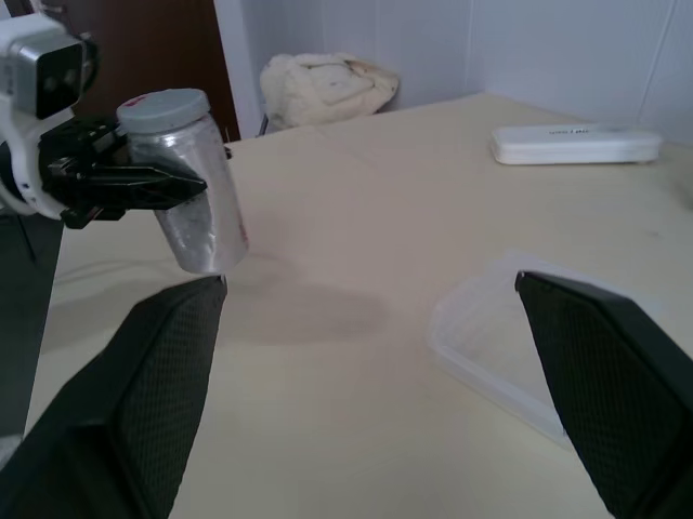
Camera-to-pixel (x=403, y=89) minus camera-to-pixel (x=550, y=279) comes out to 99.5 cm.
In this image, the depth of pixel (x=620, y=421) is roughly 6.6 cm.
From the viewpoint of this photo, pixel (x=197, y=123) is 26.5 cm away.
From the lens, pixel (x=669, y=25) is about 59.6 cm away.
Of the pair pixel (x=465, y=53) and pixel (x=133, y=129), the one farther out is pixel (x=465, y=53).
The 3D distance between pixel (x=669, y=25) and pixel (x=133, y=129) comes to 72.1 cm.
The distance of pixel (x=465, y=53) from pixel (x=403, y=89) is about 22.3 cm.
